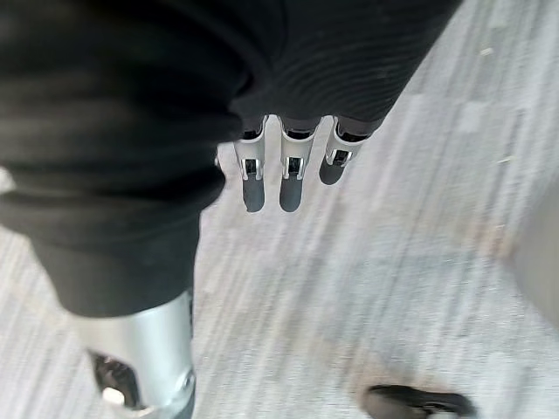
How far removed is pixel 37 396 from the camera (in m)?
0.777

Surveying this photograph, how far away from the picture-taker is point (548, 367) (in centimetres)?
40.6

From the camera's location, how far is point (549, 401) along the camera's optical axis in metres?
0.396

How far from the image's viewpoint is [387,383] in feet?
1.580

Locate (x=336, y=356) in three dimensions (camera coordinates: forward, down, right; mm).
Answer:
(520, 268, 126)

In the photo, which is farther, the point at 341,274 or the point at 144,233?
the point at 341,274

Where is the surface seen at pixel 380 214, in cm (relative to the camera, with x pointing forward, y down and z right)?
(54.7, -1.2, 22.3)

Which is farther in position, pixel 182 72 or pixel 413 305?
pixel 413 305

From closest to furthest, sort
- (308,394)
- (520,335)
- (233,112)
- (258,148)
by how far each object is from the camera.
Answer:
1. (233,112)
2. (258,148)
3. (520,335)
4. (308,394)

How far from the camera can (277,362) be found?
555 mm

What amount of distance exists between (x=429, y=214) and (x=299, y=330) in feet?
1.150

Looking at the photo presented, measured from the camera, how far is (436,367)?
1.510 ft

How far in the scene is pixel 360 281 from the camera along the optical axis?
1.750ft

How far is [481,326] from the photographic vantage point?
450mm

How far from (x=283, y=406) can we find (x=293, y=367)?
0.257 ft

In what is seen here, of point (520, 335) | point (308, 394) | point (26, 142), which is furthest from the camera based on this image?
point (308, 394)

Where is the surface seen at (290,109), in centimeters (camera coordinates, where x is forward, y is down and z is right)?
(8.0, -3.3, 0.5)

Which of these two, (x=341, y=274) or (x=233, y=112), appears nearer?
(x=233, y=112)

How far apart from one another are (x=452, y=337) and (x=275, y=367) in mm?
338

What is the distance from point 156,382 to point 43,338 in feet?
3.587

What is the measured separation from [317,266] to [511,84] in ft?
1.744

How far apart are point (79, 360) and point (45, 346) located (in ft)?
0.552

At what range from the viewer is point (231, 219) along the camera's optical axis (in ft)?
2.180
